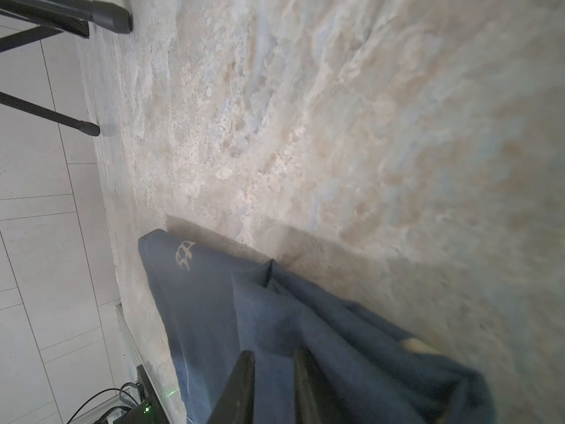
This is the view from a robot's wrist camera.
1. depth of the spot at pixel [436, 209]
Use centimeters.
It's about 7.0 cm away.
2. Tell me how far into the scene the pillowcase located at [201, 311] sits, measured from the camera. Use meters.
Somewhere near 0.177 m.
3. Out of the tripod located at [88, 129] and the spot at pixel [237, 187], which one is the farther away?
Farther: the tripod located at [88, 129]
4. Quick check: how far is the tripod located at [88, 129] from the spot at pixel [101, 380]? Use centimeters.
Roughly 66.2 cm.
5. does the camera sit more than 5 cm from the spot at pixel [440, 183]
yes
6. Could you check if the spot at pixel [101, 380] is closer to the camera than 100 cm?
yes
